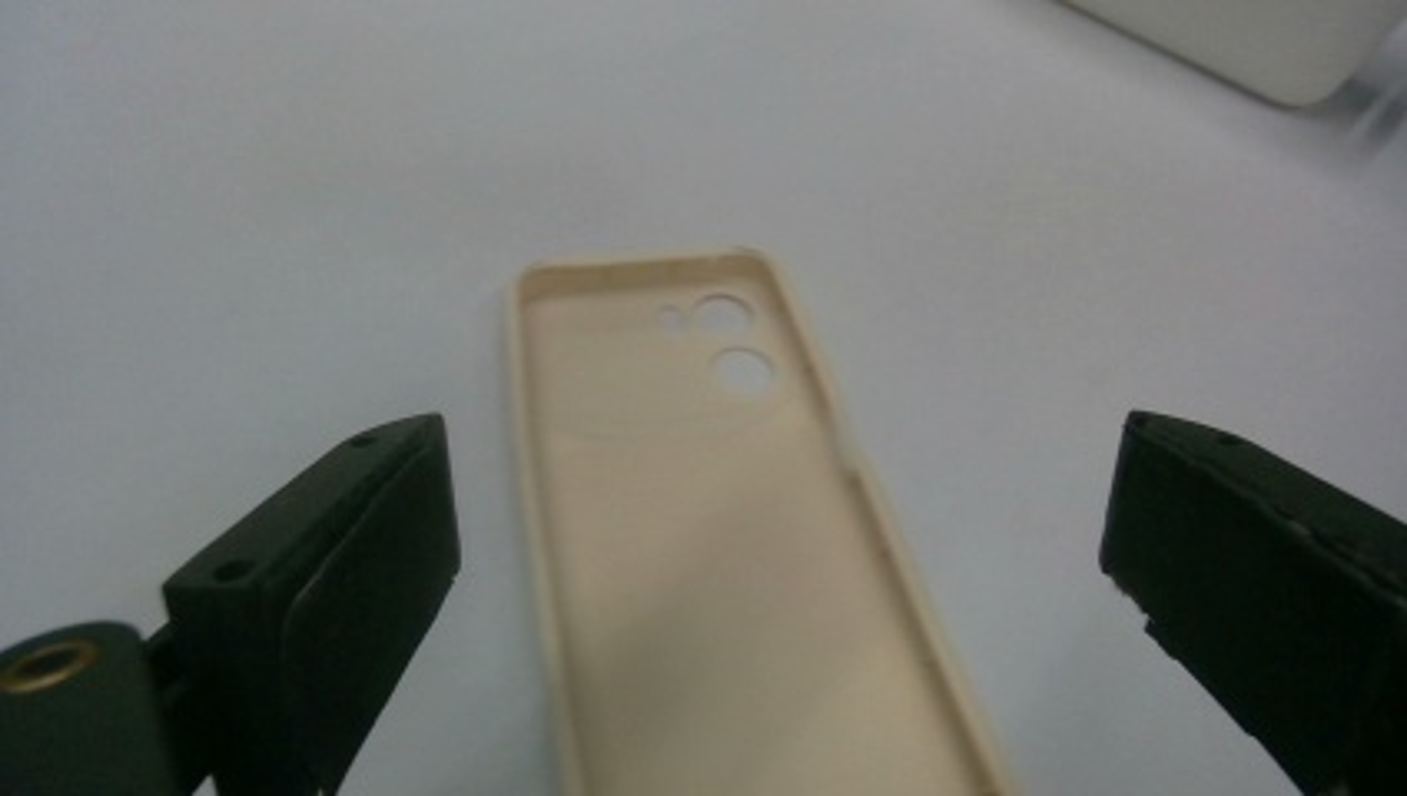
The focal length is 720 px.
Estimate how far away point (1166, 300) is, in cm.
25.3
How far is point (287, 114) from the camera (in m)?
0.249
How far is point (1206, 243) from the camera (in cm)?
27.7
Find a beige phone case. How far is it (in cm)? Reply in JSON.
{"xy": [754, 674], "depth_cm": 15.6}
